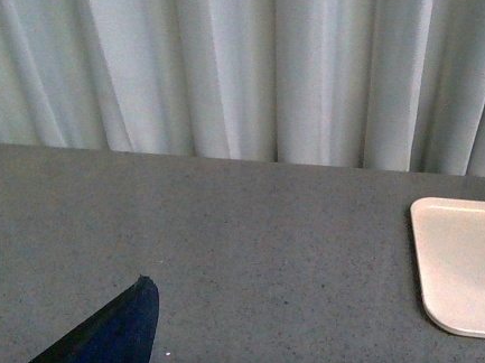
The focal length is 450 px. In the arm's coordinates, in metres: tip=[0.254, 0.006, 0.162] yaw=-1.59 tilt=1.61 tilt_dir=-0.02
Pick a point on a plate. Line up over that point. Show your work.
Plate: at (475, 260)
Spot straight below the gripper: below the image
Error right in the image ≈ 0.196 m
Error up in the image ≈ 0.319 m
Image right, in the arm's axes = (cos(yaw), sin(yaw)) = (cos(-1.59), sin(-1.59)) = (-0.019, -1.000)
Image up, in the arm's axes = (-sin(yaw), cos(yaw)) = (1.000, -0.019)
Move = error right * image right + error up * image up = 0.196 * (-0.019, -1.000) + 0.319 * (1.000, -0.019) = (0.315, -0.202) m
Goal = tip + move = (0.254, 0.006) + (0.315, -0.202) = (0.569, -0.196) m
Length of the move = sqrt(0.315^2 + (-0.202)^2) = 0.374 m
Lined up before the move (within 0.02 m)? 0.374 >= 0.02, so no
